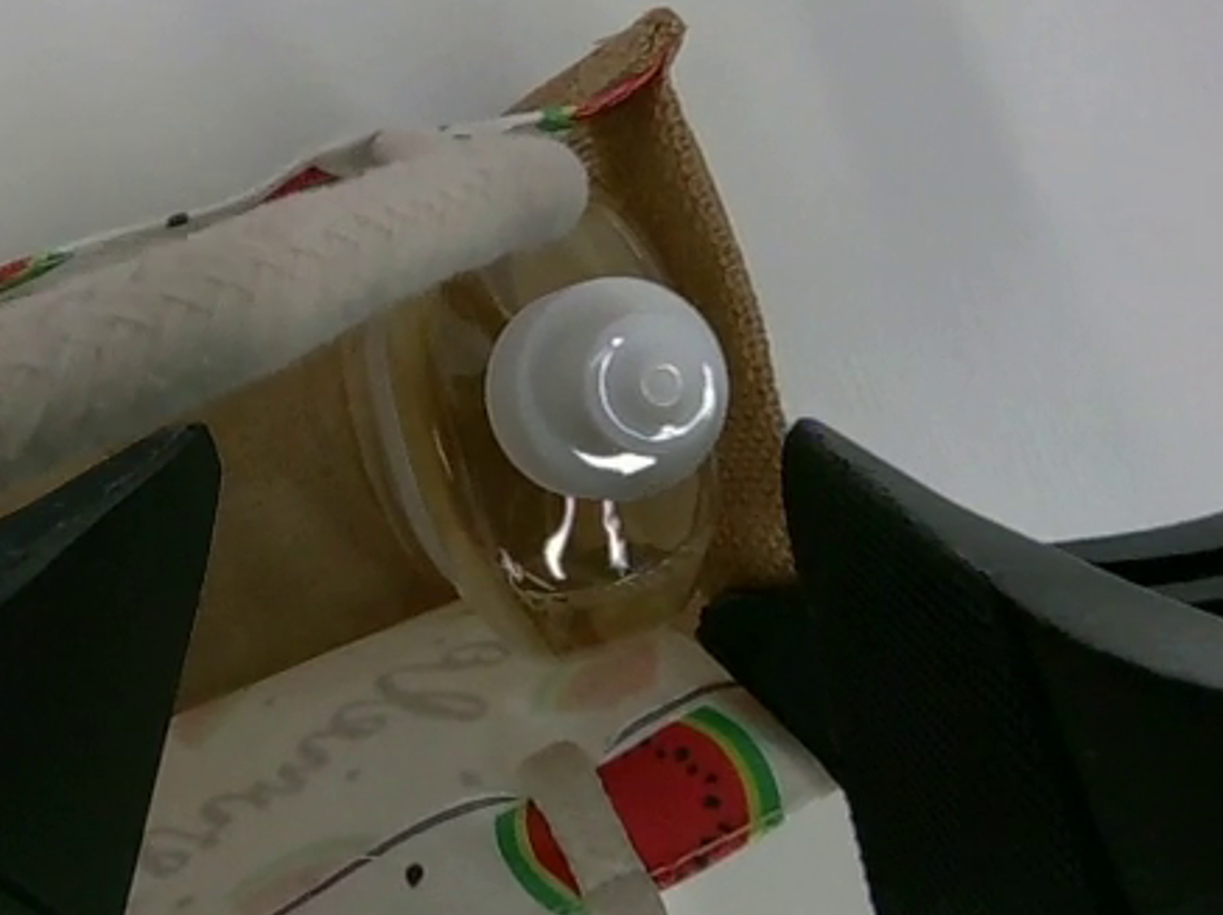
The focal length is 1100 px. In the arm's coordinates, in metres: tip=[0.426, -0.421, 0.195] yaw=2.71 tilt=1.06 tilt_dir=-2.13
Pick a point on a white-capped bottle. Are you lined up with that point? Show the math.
White-capped bottle: at (603, 387)
Going straight down, the gripper lands at: (462, 456)
Offset right in the image ≈ 0.011 m
Offset up in the image ≈ 0.007 m
Image right, in the arm's axes = (cos(yaw), sin(yaw)) = (cos(2.71), sin(2.71)) = (-0.908, 0.418)
Image up, in the arm's axes = (-sin(yaw), cos(yaw)) = (-0.418, -0.908)
Move = offset right × image right + offset up × image up = 0.011 × (-0.908, 0.418) + 0.007 × (-0.418, -0.908) = (-0.013, -0.002) m
Goal = tip + move = (0.426, -0.421) + (-0.013, -0.002) = (0.413, -0.423) m
Length of the move = √((-0.013)² + (-0.002)²) = 0.013 m
Lined up (within 0.02 m)? 0.013 < 0.02, so yes
